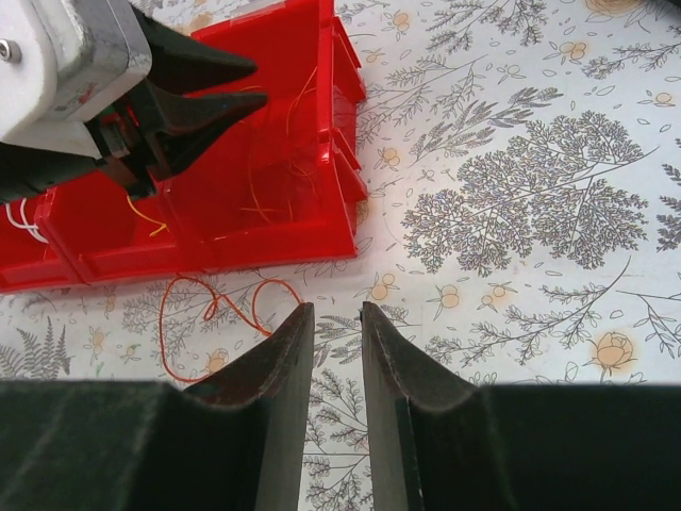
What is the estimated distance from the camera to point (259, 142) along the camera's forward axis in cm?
36.5

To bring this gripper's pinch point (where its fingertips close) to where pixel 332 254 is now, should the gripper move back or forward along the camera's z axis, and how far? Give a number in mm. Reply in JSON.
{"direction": "forward", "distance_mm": 125}

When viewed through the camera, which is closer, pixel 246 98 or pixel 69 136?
pixel 69 136

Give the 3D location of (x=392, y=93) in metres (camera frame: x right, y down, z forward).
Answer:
(0.041, -0.133, 0.333)

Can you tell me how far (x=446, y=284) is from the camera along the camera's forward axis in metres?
0.271

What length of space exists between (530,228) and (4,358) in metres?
0.488

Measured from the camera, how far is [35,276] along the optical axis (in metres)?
0.369

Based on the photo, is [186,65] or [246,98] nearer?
[186,65]

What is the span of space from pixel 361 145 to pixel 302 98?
78 mm

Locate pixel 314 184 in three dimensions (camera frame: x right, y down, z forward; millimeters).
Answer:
(-21, -60, 331)

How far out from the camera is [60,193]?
326 mm

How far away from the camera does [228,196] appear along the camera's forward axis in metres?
0.330

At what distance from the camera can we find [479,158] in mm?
289

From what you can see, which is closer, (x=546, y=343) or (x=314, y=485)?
(x=546, y=343)

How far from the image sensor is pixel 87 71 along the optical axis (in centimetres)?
11.7

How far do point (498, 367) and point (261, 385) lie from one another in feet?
0.669

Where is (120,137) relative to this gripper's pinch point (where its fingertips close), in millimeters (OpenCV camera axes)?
(-92, -71, 26)

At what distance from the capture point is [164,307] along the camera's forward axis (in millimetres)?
352

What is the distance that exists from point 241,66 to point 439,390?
23.8 cm

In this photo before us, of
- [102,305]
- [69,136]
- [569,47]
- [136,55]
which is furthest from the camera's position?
[102,305]

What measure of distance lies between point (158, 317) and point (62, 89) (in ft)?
0.855

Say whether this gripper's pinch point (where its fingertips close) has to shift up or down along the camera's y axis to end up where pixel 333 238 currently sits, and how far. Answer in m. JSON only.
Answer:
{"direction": "up", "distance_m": 0.033}

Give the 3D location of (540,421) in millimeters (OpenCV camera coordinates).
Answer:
(15, 12, 32)

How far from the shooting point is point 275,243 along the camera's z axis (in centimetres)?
28.3

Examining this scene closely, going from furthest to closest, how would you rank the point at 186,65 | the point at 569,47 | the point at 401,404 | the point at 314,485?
1. the point at 569,47
2. the point at 314,485
3. the point at 186,65
4. the point at 401,404

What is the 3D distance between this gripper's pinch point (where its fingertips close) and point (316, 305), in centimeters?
15.3

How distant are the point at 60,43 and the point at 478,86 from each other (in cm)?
27.3
